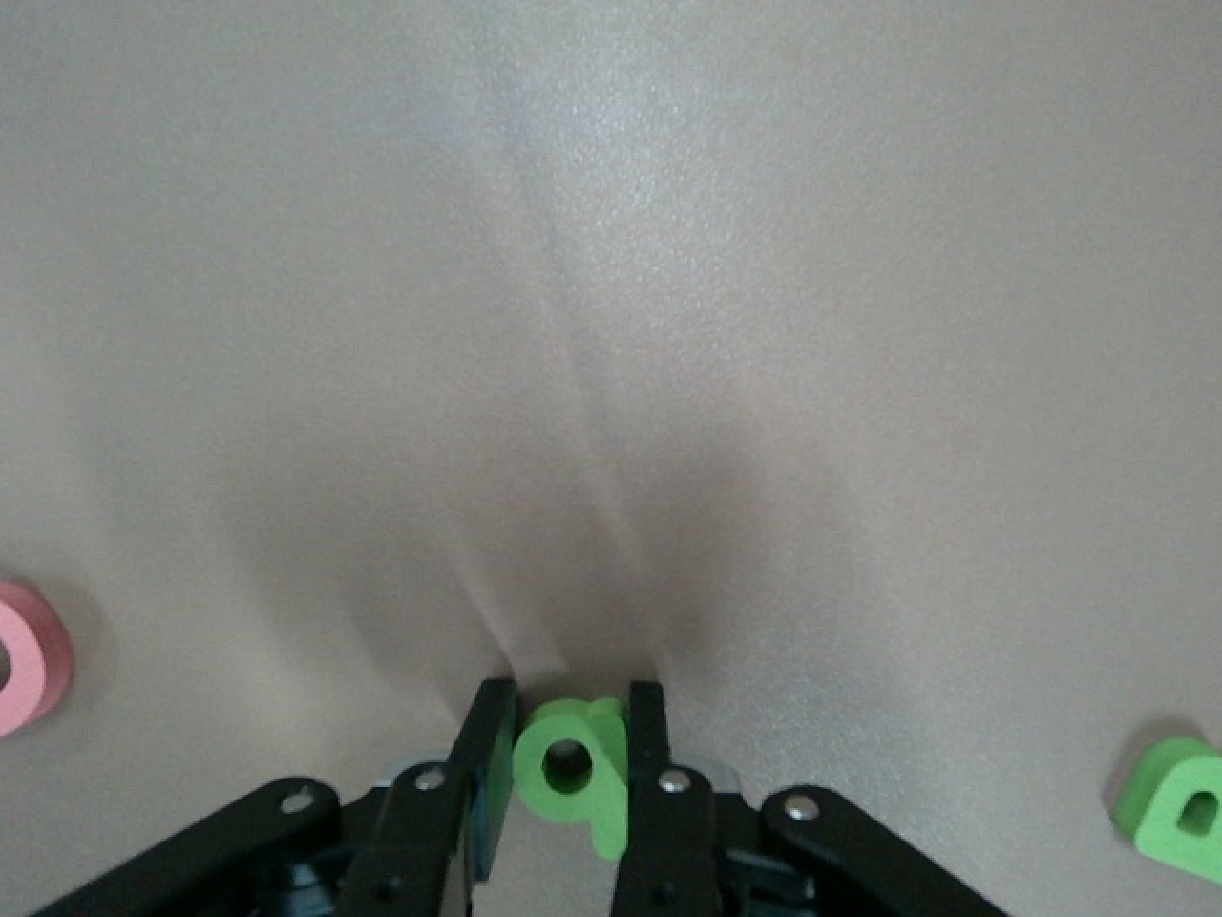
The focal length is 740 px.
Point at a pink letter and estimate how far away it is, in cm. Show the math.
Position in the image: (23, 660)
Endpoints: (37, 595), (37, 719)
Size in the image = 719 - 595 = 124 px
Real size ≈ 2.6 cm
Depth = focal length * real size / size in the image = 740 * 2.6 / 124 = 15.5 cm
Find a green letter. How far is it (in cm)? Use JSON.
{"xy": [575, 770], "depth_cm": 15.9}
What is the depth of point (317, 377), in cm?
15.2
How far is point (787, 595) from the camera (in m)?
0.154
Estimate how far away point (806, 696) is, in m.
0.157
